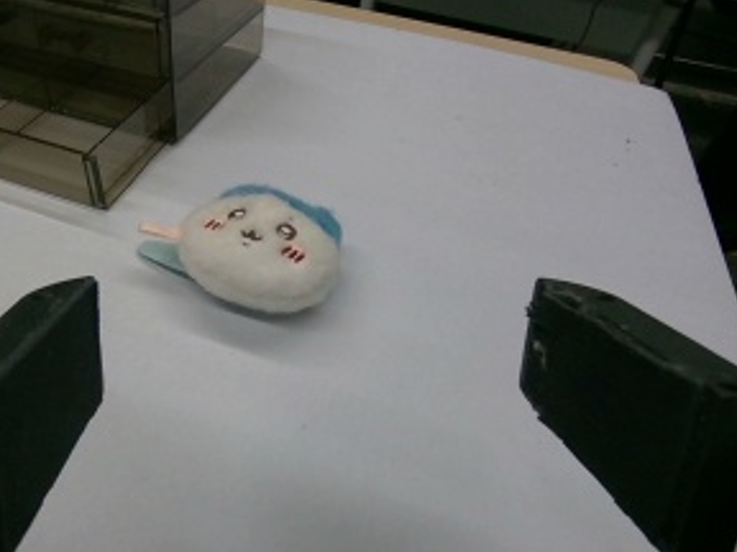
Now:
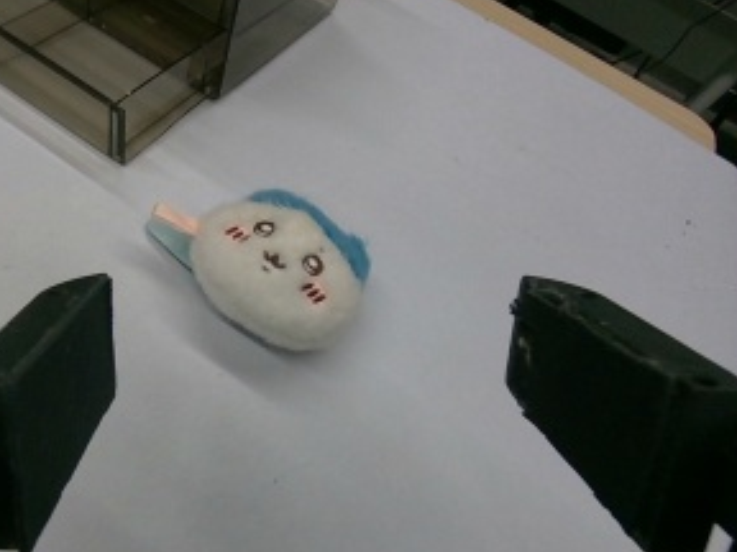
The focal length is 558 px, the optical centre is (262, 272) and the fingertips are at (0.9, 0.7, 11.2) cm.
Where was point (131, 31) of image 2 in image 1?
[90, 109]
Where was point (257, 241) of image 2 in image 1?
[232, 225]
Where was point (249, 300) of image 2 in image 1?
[238, 274]
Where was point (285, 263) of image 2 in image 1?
[261, 235]
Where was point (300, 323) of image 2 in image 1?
[288, 282]
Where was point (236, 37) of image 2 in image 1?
[178, 84]
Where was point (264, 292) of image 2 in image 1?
[249, 263]
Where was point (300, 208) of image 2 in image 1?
[265, 192]
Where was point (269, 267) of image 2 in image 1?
[248, 241]
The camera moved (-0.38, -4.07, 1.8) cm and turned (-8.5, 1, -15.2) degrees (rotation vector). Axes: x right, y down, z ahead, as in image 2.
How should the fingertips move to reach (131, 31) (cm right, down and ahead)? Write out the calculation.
Match in image 1: (90, 109)
Lens distortion: small
Without the rotation = (90, 109) rotated by (8.5, -1, 15.2) degrees = (132, -31)
Parallax in y = -31 − 31 = -62 px
Pixels from centre = -31 − 272 = -303 px
Depth = (focal length × move down − pixels from centre × move ahead) ÷ parallax = (558 × (-4.07) − (-303) × 1.8) ÷ (-62) = (-2271.06 − (-545.4)) ÷ (-62) = -1725.66 ÷ (-62) = 27.8 cm
Right of the camera = (x − centre x) × depth ÷ focal length = (131 − 262) × 27.8 ÷ 558 = -6.5 cm
Down from the camera = (y − centre y) × depth ÷ focal length = (31 − 272) × 27.8 ÷ 558 = -12.0 cm
From the fingertips = (right, down, depth) − fingertips = (-6.5, -12.0, 27.8) − (0.9, 0.7, 11.2) = (-7.4, -12.7, 16.6) cm
Between the fingers? no
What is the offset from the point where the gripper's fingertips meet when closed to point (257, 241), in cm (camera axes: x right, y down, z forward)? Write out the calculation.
Match in image 1: (232, 225)
Lens distortion: small
Without the rotation = (232, 225) rotated by (8.5, -1, 15.2) degrees = (246, 133)
Parallax in y = 133 − 241 = -108 px
Pixels from centre = 133 − 272 = -139 px
Depth = (focal length × move down − pixels from centre × move ahead) ÷ parallax = (558 × (-4.07) − (-139) × 1.8) ÷ (-108) = (-2271.06 − (-250.2)) ÷ (-108) = -2020.86 ÷ (-108) = 18.7 cm
Right of the camera = (x − centre x) × depth ÷ focal length = (257 − 262) × 18.7 ÷ 558 = -0.2 cm
Down from the camera = (y − centre y) × depth ÷ focal length = (241 − 272) × 18.7 ÷ 558 = -1.0 cm
From the fingertips = (right, down, depth) − fingertips = (-0.2, -1.0, 18.7) − (0.9, 0.7, 11.2) = (-1.1, -1.7, 7.5) cm
Between the fingers? no
